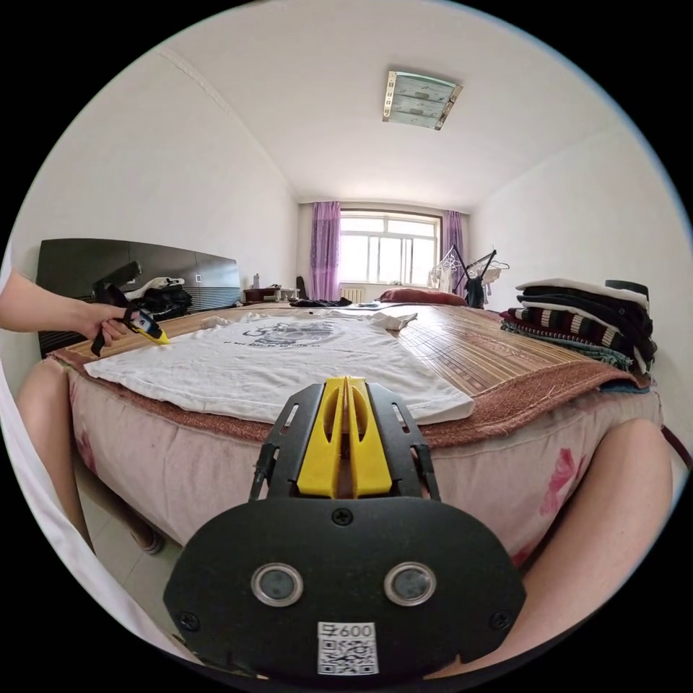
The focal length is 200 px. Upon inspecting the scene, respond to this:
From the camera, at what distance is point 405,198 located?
3.64 meters

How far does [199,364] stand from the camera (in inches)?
10.96

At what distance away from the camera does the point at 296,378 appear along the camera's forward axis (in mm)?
252

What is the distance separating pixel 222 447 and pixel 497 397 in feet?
0.87

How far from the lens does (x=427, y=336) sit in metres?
0.47

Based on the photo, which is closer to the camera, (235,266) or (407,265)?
(235,266)

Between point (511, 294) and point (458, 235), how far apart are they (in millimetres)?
2178

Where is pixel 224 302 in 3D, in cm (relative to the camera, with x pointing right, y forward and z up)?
(-143.3, 206.1, 62.1)

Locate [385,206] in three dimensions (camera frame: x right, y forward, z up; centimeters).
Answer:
(88.5, 402.1, 353.1)

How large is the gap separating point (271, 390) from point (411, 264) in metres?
5.14

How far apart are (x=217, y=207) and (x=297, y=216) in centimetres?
293.6

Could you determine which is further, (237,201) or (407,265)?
(407,265)

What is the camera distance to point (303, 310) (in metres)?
1.11

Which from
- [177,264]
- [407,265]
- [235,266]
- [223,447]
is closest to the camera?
[223,447]

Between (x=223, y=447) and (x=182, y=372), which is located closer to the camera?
(x=223, y=447)

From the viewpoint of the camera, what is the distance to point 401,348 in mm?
392

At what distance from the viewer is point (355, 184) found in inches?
130.01

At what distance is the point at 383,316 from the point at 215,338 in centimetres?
60.2

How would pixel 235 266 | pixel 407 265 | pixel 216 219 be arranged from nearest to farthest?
pixel 216 219, pixel 235 266, pixel 407 265

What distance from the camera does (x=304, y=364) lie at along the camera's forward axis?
0.30 meters

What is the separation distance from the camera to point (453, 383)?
23.7 centimetres

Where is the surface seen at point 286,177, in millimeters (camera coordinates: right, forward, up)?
(-1240, 3067, 3602)

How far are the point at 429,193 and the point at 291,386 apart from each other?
16.203 feet
